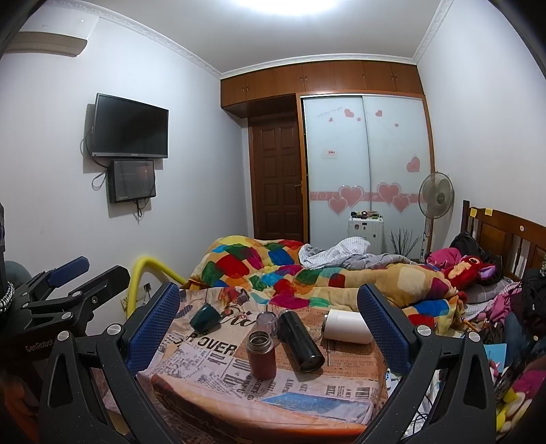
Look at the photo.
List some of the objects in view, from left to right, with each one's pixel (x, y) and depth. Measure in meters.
1. black flat-screen television: [122, 127]; 1.099 m
2. brown wooden door: [233, 89]; 2.338 m
3. brown wooden door: [259, 84]; 2.211 m
4. red thermos bottle: [260, 348]; 0.369 m
5. clear glass cup: [267, 321]; 0.502 m
6. colorful patchwork blanket: [271, 272]; 1.170 m
7. brown wooden door: [276, 169]; 3.038 m
8. brown wooden door: [288, 79]; 2.080 m
9. black thermos bottle: [291, 330]; 0.493 m
10. brown wooden door: [318, 76]; 1.958 m
11. white cylindrical bottle: [343, 325]; 0.461 m
12. brown wooden door: [349, 74]; 1.830 m
13. brown wooden door: [379, 75]; 1.707 m
14. brown wooden door: [407, 79]; 1.592 m
15. electric fan: [436, 197]; 1.397 m

